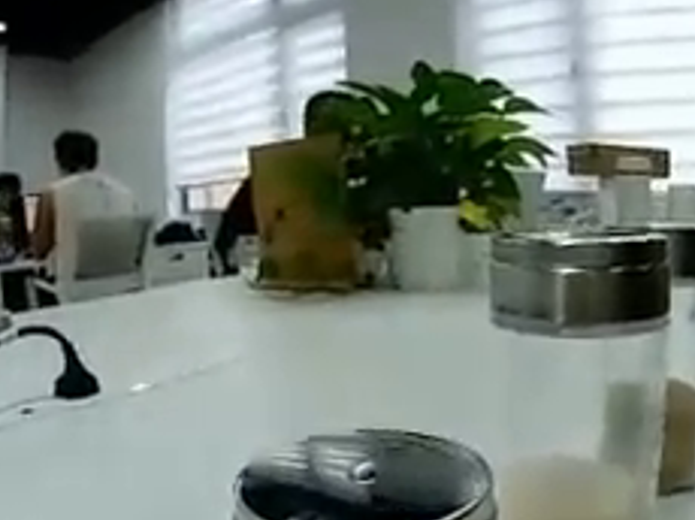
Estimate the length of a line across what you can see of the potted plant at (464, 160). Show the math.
Real size ≈ 30.0 cm
Endpoints: (351, 202), (533, 136)
Apparent size = √((533 − 351)² + (202 − 136)²) = 194 px
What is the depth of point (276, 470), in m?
0.104
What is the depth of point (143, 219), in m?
2.598
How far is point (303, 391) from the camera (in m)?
0.465
